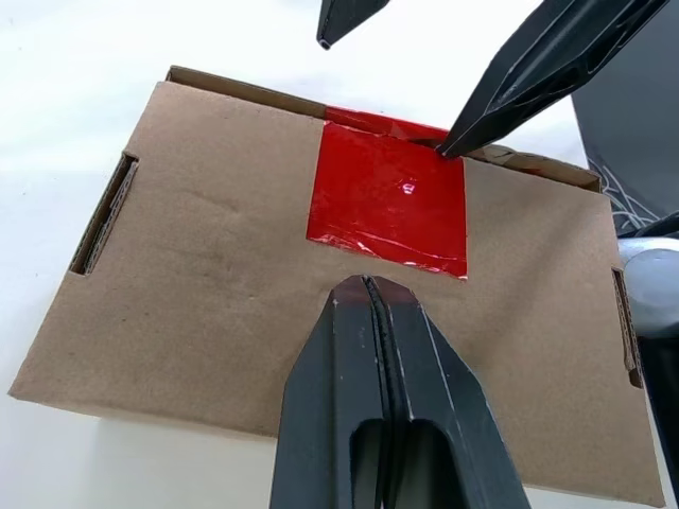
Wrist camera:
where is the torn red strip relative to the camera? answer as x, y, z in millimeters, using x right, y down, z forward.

(14, -15, 116)

